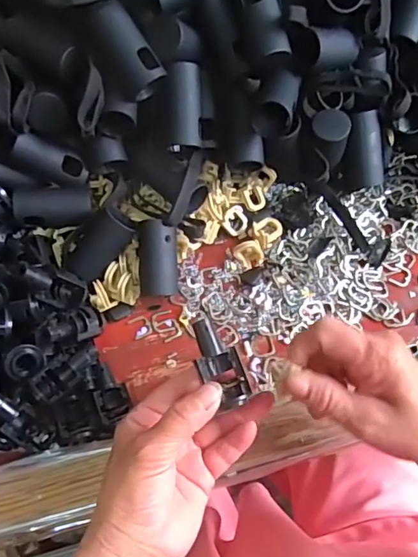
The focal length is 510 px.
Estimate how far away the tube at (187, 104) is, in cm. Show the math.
Edges: (184, 61), (186, 146)
Real size ≈ 6.7 cm
Size in pixels = √((186 − 184)² + (146 − 61)²) = 85 px
Depth = focal length × real size ÷ size in pixels = 510 × 6.7 ÷ 85 = 40.2 cm
